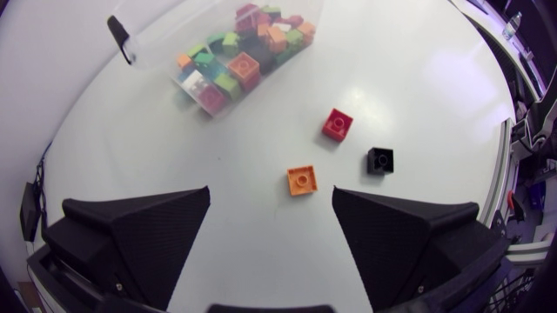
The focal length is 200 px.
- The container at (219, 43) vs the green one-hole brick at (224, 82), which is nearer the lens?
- The container
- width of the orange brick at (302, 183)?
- 0.031 meters
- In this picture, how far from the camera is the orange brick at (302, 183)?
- 0.230 meters
